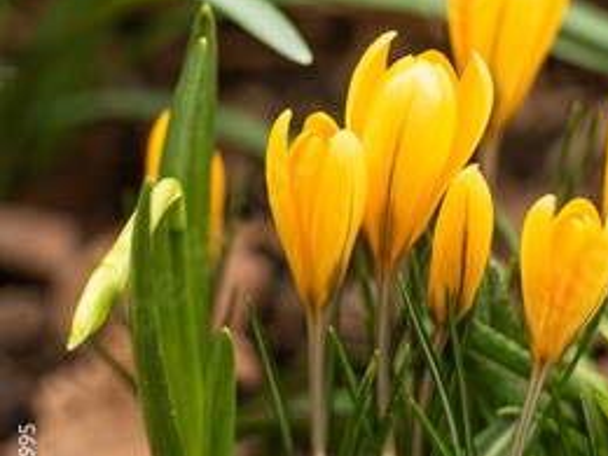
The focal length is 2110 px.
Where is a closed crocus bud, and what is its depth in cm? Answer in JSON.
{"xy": [412, 139], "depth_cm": 36.6}
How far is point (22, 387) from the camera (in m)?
0.530
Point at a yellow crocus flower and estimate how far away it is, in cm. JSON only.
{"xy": [557, 307], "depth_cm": 36.9}
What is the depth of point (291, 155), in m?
0.366
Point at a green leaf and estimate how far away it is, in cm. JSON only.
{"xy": [169, 440], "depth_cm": 38.5}
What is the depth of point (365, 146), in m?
0.371
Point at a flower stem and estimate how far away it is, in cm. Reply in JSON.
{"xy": [316, 445], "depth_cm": 40.4}
